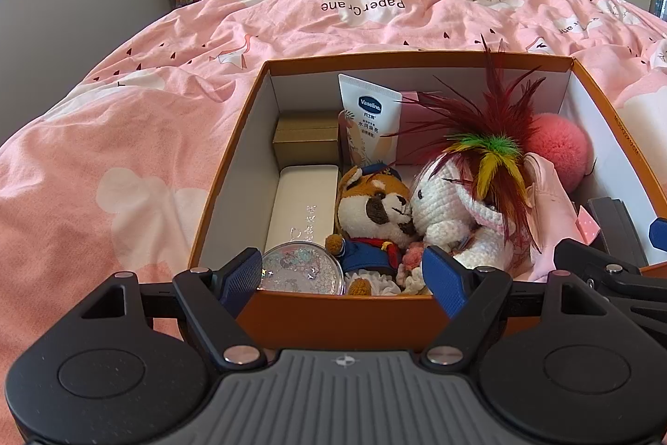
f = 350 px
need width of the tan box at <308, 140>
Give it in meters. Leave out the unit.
0.059

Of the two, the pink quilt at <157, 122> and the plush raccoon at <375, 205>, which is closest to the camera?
plush raccoon

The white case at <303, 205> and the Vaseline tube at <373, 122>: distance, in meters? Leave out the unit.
0.091

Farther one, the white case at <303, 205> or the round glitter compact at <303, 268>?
white case

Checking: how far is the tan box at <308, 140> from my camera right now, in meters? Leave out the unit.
0.305

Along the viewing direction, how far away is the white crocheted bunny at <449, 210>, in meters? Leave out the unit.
0.216

